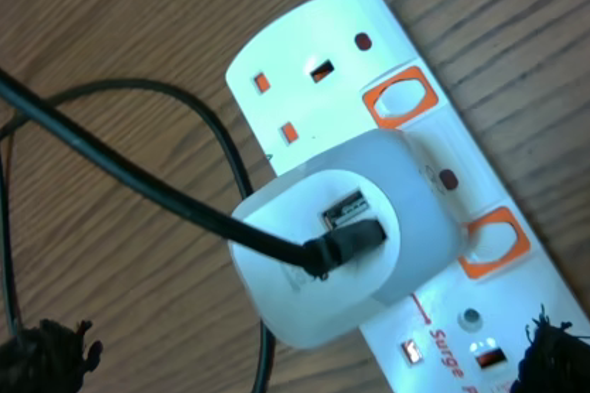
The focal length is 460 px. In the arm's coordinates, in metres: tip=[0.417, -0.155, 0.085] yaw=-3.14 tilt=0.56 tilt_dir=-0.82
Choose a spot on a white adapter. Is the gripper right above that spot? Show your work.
White adapter: at (357, 298)
Where the gripper would land: (354, 304)
Offset right in the picture ≈ 0.001 m
Offset up in the picture ≈ 0.002 m
Picture right, in the arm's axes = (cos(yaw), sin(yaw)) = (cos(-3.14), sin(-3.14)) = (-1.000, -0.002)
Picture up, in the arm's axes = (-sin(yaw), cos(yaw)) = (0.002, -1.000)
Move = offset right × picture right + offset up × picture up = 0.001 × (-1.000, -0.002) + 0.002 × (0.002, -1.000) = (-0.001, -0.002) m
Goal = tip + move = (0.417, -0.155) + (-0.001, -0.002) = (0.416, -0.157) m
Distance to move = √((-0.001)² + (-0.002)²) = 0.002 m
Lined up (within 0.02 m)? 0.002 < 0.02, so yes
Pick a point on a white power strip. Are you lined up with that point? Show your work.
White power strip: at (340, 33)
Where the gripper would land: (354, 304)
Offset right in the picture ≈ -0.016 m
Offset up in the picture ≈ 0.085 m
Picture right, in the arm's axes = (cos(yaw), sin(yaw)) = (cos(-3.14), sin(-3.14)) = (-1.000, -0.002)
Picture up, in the arm's axes = (-sin(yaw), cos(yaw)) = (0.002, -1.000)
Move = offset right × picture right + offset up × picture up = -0.016 × (-1.000, -0.002) + 0.085 × (0.002, -1.000) = (0.016, -0.085) m
Goal = tip + move = (0.417, -0.155) + (0.016, -0.085) = (0.433, -0.240) m
Distance to move = √(0.016² + (-0.085)²) = 0.086 m
Lined up (within 0.02 m)? 0.086 ≥ 0.02, so no
